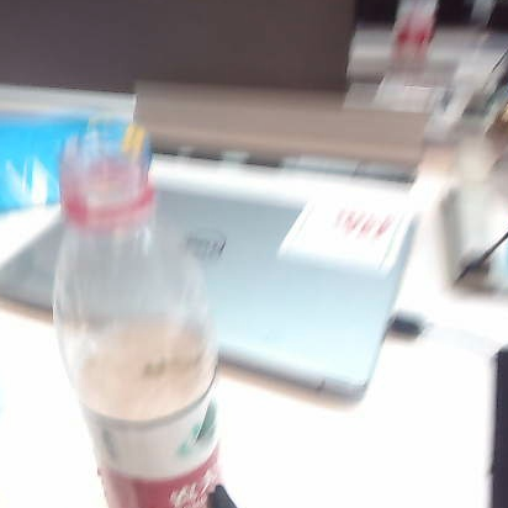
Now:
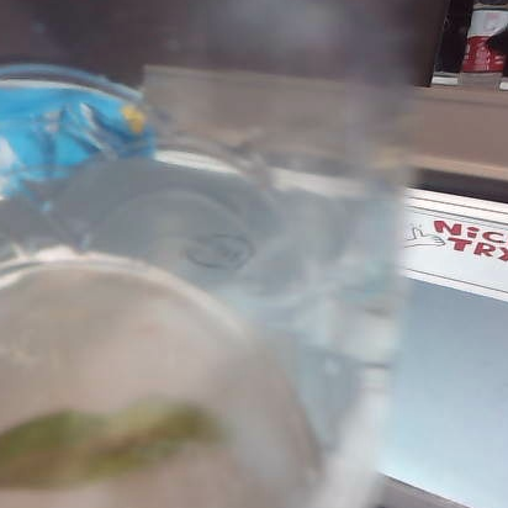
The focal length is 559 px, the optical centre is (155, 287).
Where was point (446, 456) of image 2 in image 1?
[318, 351]
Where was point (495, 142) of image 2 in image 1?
[394, 132]
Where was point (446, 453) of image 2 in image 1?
[318, 349]
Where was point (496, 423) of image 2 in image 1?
[346, 333]
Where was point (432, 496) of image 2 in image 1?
[308, 370]
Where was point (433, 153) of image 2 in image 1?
[352, 142]
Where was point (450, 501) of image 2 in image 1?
[317, 371]
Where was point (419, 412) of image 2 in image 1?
[308, 331]
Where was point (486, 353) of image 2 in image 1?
[349, 295]
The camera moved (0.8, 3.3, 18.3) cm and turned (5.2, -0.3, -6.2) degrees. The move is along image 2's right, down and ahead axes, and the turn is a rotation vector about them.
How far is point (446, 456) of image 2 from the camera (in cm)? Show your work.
Same point in image 1: (318, 351)
Lens distortion: small
With the camera's turn undone = (318, 351) rotated by (-5.2, 0.3, 6.2) degrees = (313, 421)
Parallax in x = 313 − 446 = -133 px
Pixels from centre = 313 − 155 = 158 px
Depth = (focal length × move right − pixels from centre × move ahead) / parallax = (559 × 0.8 − 158 × 18.3) / (-133) = (447.2 − 2891.4) / (-133) = -2444.2 / (-133) = 18.4 cm
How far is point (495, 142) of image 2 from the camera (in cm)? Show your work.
Same point in image 1: (394, 132)
Lens distortion: small
With the camera's turn undone = (394, 132) rotated by (-5.2, 0.3, 6.2) degrees = (405, 211)
Parallax in x = 405 − 495 = -90 px
Pixels from centre = 405 − 155 = 250 px
Depth = (focal length × move right − pixels from centre × move ahead) / parallax = (559 × 0.8 − 250 × 18.3) / (-90) = (447.2 − 4575) / (-90) = -4127.8 / (-90) = 45.9 cm
